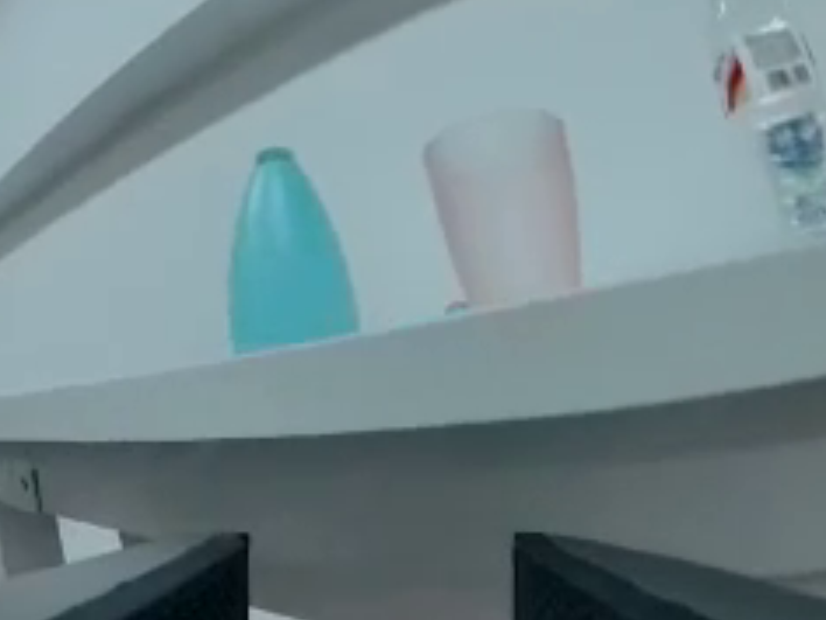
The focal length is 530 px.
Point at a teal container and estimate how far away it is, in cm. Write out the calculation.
Pixel: (288, 257)
Edges: (233, 255), (337, 236)
Apparent size = √((337 - 233)² + (255 - 236)²) = 106 px
Physical size ≈ 6.4 cm
Depth = focal length × physical size / apparent size = 530 × 6.4 / 106 = 32.0 cm
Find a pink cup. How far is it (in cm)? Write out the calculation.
Pixel: (502, 215)
Edges: (439, 223), (576, 195)
Apparent size = √((576 - 439)² + (223 - 195)²) = 140 px
Physical size ≈ 6.9 cm
Depth = focal length × physical size / apparent size = 530 × 6.9 / 140 = 26.1 cm
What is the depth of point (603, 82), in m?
0.689
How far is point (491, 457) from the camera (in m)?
0.130
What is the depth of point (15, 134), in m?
1.511
